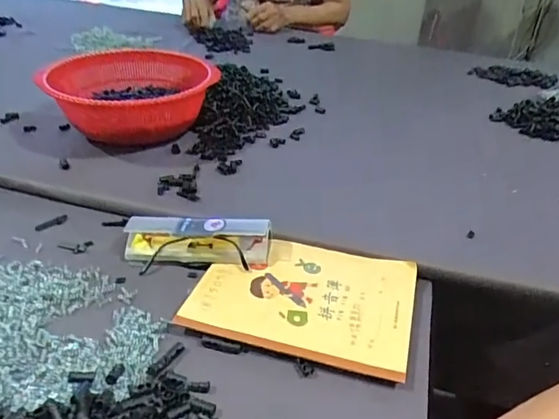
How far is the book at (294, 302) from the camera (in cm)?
46.4
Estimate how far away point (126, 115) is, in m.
0.654
